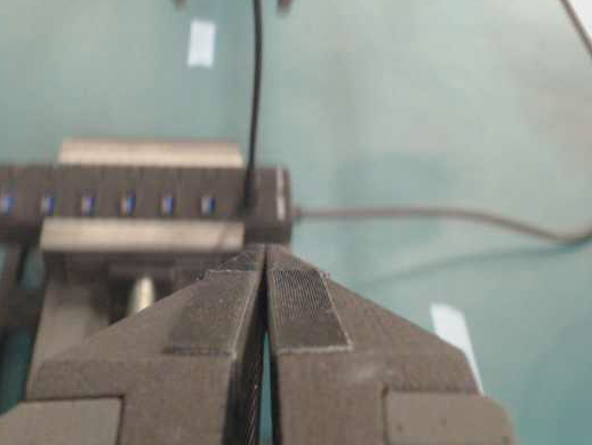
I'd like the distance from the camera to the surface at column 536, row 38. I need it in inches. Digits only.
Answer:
24.9
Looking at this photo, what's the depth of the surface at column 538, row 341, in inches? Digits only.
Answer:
16.4
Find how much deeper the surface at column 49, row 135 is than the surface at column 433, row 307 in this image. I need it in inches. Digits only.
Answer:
3.0
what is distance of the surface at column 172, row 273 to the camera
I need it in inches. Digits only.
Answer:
14.6
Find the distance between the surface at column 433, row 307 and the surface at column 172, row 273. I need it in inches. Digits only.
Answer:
6.2
